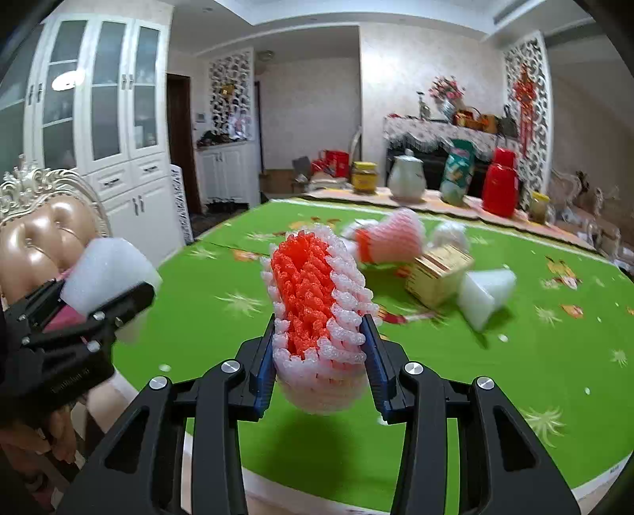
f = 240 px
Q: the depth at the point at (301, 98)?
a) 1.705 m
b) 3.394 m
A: b
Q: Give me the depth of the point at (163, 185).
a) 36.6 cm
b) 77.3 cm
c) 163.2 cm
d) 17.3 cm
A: c
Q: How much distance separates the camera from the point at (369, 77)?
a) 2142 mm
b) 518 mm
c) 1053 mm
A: a
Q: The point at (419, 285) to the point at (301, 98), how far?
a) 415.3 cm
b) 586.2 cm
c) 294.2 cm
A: a
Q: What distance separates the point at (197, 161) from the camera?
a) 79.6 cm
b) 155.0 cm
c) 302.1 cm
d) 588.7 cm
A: c
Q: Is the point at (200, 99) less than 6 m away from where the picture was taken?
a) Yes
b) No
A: a
